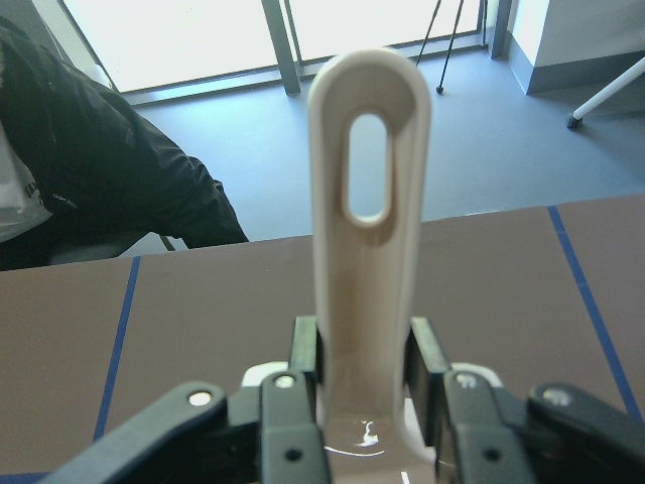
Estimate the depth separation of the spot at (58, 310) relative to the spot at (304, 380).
38.7 cm

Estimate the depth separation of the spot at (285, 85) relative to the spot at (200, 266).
167.2 cm

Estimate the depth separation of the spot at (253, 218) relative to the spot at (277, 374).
155.8 cm

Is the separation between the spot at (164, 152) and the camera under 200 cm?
Yes

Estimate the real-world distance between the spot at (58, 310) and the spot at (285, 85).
186.0 cm

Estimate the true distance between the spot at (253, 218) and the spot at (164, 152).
86.8 cm

